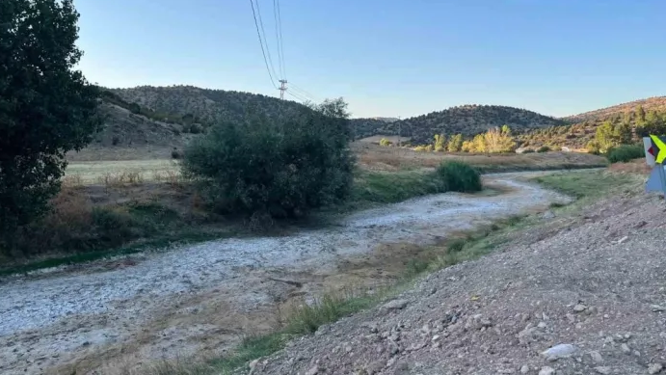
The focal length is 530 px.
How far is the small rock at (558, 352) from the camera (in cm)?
443.4
